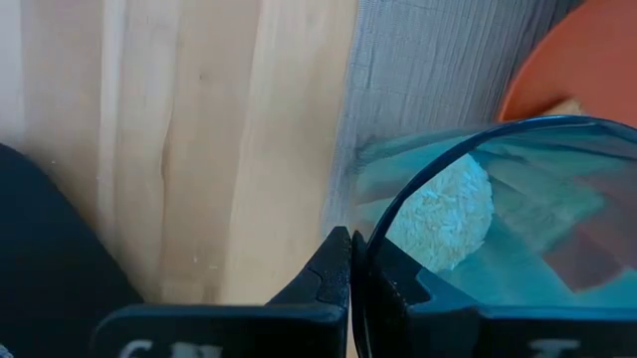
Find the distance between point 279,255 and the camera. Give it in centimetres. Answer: 24.8
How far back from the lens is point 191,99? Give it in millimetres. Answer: 215
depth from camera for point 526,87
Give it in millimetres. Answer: 206
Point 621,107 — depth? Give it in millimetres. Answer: 218
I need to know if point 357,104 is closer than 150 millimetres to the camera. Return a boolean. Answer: false
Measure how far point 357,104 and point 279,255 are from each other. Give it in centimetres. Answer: 12.6
